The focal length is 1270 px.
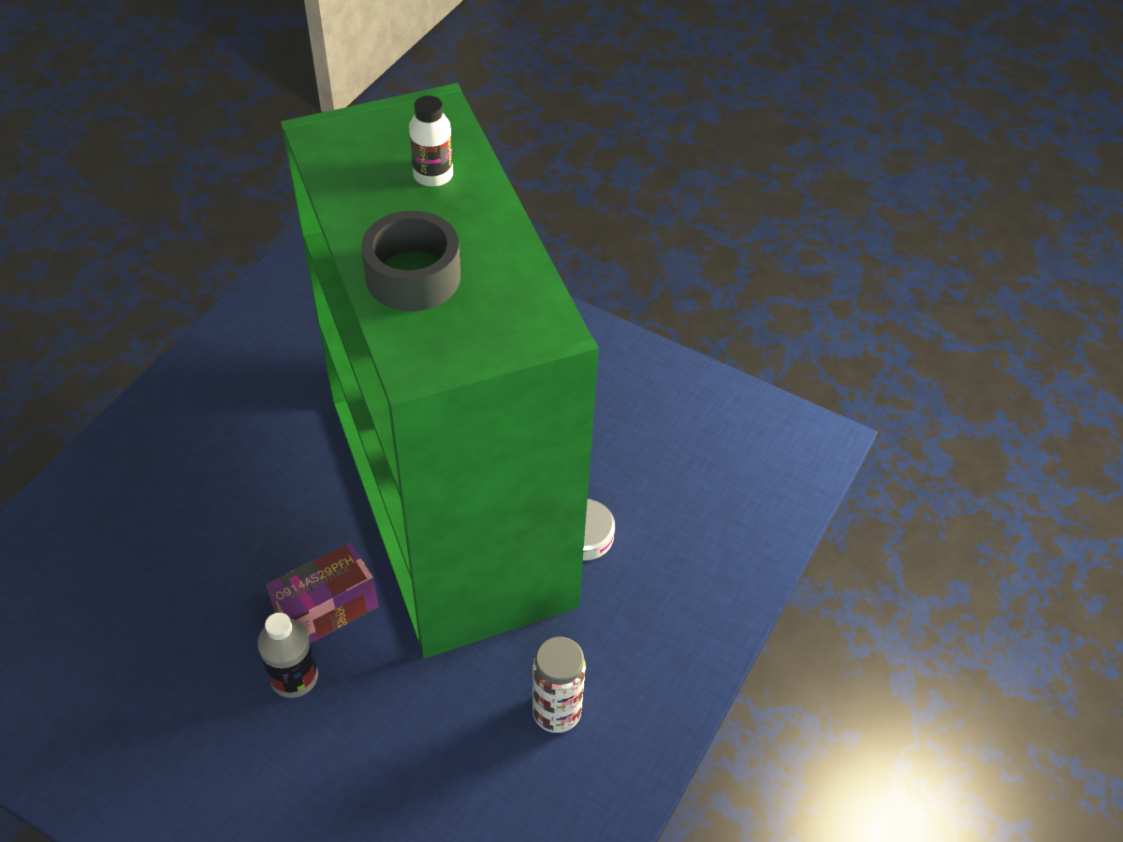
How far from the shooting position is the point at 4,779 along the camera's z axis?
1.546 m

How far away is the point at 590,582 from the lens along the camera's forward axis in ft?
5.696

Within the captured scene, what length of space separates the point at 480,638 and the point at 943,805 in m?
1.040

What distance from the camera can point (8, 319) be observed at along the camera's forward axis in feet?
9.449

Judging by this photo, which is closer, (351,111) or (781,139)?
(351,111)

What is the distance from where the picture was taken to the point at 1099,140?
336.3 cm

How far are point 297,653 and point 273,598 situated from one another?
105 millimetres

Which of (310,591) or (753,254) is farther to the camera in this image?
(753,254)

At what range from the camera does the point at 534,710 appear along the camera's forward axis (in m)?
1.585

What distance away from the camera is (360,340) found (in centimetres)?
151.9

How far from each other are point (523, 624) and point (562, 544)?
0.179 meters

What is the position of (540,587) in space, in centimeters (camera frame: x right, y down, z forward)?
(-2.7, 21.4, 163.0)

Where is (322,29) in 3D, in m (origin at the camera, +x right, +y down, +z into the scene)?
(-0.586, -0.960, 3.123)

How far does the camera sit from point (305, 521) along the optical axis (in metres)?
1.784

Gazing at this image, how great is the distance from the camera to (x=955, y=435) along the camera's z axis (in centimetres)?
274.8

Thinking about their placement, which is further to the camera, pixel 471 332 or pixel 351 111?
pixel 351 111

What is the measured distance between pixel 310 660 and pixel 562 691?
12.84 inches

